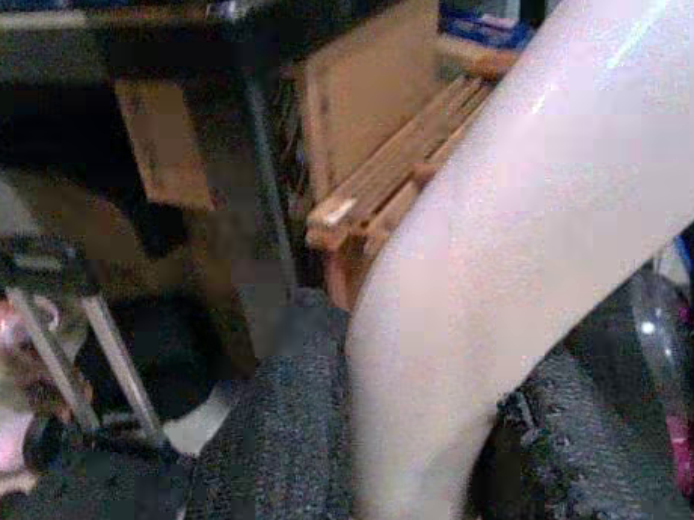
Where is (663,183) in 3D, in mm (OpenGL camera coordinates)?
(32, 8, -61)

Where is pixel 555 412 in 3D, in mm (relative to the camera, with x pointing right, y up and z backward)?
(22, -16, -64)

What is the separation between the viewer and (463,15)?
112.8 cm

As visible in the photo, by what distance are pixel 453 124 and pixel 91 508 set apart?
2.432 feet

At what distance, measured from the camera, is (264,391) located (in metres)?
0.065

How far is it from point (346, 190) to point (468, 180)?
63.6 centimetres

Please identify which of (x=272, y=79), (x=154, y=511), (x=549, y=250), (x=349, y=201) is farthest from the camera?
(x=154, y=511)

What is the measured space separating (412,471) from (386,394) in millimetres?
11

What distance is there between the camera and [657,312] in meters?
0.711

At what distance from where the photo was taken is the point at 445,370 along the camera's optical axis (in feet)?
0.222

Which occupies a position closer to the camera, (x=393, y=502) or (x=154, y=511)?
(x=393, y=502)

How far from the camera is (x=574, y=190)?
6.1cm

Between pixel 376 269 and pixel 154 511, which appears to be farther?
pixel 154 511

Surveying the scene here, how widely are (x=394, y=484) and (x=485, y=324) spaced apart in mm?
24

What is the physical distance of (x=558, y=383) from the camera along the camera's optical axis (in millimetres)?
67

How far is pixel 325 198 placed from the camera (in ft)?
2.324

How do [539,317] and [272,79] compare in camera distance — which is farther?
[272,79]

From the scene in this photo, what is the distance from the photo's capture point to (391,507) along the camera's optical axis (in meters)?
0.076

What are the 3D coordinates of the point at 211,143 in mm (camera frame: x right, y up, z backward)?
(-128, 110, -585)

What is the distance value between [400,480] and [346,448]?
0.016 meters

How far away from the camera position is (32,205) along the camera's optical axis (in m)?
1.005

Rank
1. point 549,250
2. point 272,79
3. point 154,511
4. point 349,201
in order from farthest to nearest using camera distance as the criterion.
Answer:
point 154,511 > point 349,201 > point 272,79 > point 549,250

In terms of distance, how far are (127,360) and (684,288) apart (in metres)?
0.715
